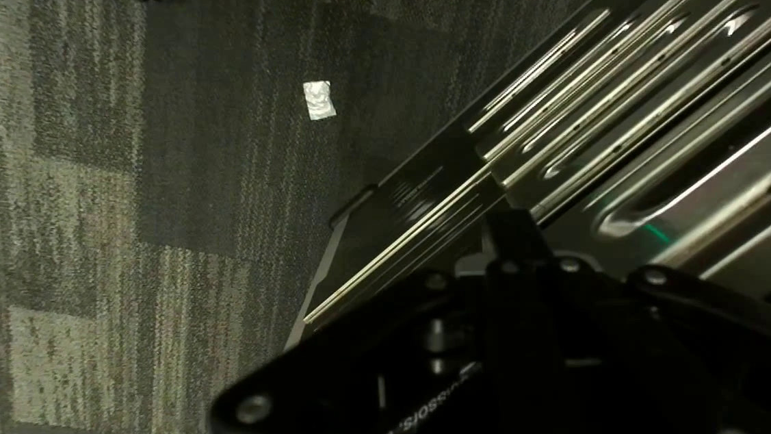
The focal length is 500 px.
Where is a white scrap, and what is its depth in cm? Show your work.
Position in the image: (319, 100)
Endpoints: (315, 80), (323, 119)
Size in the image = √((323 − 315)² + (119 − 80)²) = 40 px
True size ≈ 7.6 cm
Distance from the camera = focal length × true size / size in the image = 500 × 7.6 / 40 = 95.0 cm
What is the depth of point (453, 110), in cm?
102.3
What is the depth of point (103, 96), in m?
1.016
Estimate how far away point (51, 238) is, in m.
1.111
